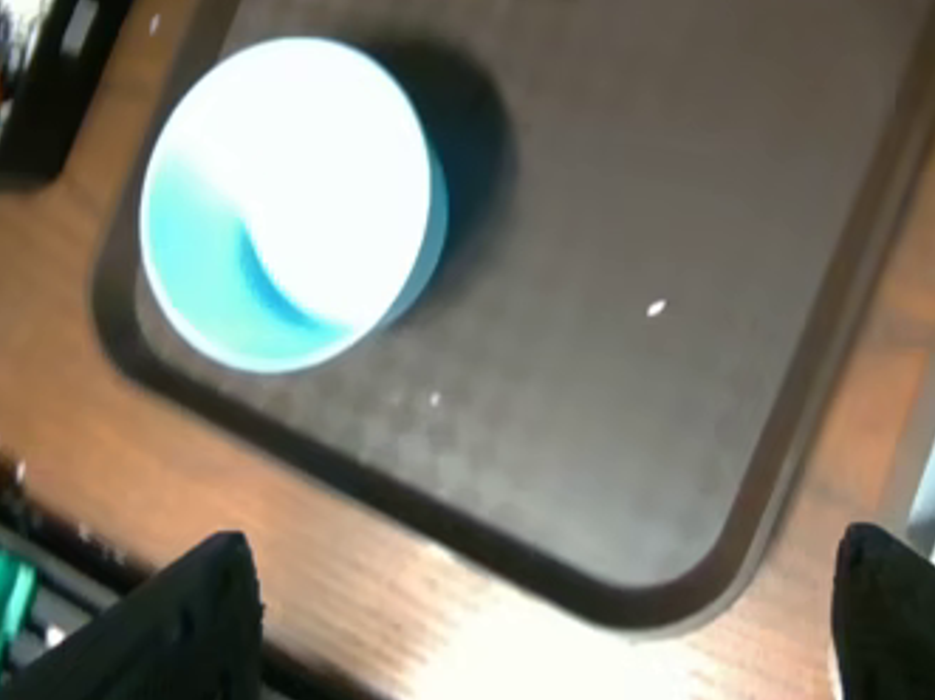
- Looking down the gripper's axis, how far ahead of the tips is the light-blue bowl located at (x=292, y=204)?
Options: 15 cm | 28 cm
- 28 cm
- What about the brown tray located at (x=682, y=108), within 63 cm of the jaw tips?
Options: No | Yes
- Yes
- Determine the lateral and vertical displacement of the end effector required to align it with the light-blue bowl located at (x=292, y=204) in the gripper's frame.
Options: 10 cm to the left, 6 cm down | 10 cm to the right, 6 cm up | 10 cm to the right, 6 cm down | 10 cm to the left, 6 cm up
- 10 cm to the left, 6 cm down
